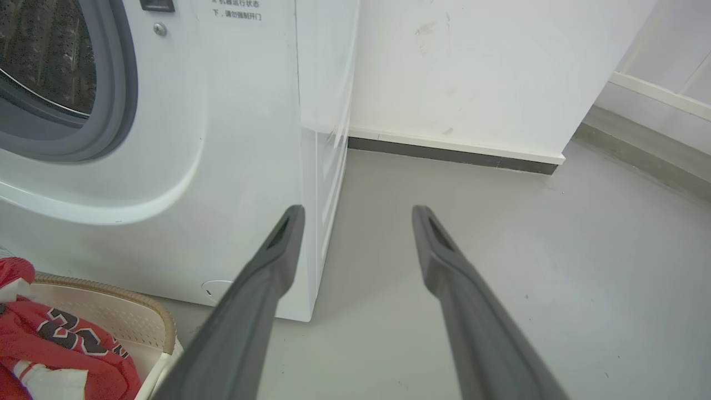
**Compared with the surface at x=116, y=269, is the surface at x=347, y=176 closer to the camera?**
no

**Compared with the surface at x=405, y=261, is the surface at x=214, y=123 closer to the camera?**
yes

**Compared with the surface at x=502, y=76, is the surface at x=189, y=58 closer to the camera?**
yes

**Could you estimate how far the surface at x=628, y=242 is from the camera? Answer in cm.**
69.6

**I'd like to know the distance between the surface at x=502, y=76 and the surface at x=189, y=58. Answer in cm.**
74.8

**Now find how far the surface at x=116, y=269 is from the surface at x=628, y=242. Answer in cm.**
114.0

